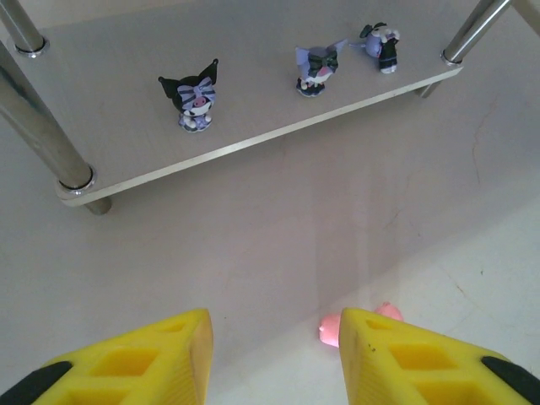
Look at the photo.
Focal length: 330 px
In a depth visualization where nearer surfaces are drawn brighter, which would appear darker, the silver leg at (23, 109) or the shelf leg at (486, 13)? The shelf leg
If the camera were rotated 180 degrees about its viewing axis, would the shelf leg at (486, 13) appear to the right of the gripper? No
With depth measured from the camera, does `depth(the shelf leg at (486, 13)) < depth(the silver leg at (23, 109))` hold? No
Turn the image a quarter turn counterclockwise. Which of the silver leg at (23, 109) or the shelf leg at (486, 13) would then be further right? The silver leg
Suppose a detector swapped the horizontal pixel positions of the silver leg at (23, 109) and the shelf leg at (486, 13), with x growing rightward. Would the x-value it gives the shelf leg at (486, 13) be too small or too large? Too small
